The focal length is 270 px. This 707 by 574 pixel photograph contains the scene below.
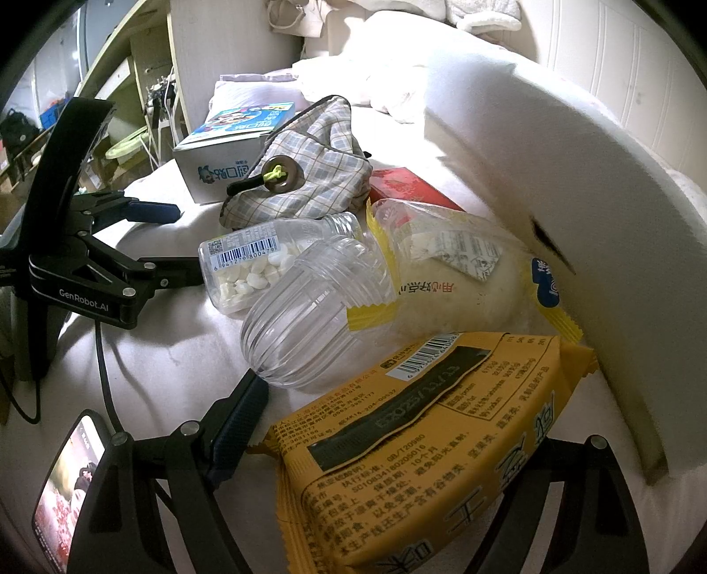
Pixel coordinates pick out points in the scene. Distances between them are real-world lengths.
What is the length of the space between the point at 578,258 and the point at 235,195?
15.6 cm

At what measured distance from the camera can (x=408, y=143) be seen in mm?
249

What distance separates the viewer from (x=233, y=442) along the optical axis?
0.070 meters

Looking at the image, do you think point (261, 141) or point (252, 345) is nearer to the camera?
point (252, 345)

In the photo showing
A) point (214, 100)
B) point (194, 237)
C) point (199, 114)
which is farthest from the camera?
point (199, 114)

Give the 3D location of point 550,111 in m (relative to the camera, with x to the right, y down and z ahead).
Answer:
(0.074, -0.073, 0.065)

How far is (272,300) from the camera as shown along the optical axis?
0.321 feet

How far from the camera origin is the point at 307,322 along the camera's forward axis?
9.7 cm

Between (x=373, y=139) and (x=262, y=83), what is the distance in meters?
0.252

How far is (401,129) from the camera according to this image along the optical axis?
277mm

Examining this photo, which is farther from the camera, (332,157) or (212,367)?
(332,157)

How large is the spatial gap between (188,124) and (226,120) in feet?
1.224

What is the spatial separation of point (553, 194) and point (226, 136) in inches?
6.83

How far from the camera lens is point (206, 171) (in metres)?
0.136

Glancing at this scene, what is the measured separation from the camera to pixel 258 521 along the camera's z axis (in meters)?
0.063

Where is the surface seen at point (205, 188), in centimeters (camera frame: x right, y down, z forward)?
(-10.0, -7.4, 14.7)

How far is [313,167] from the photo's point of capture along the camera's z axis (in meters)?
0.119
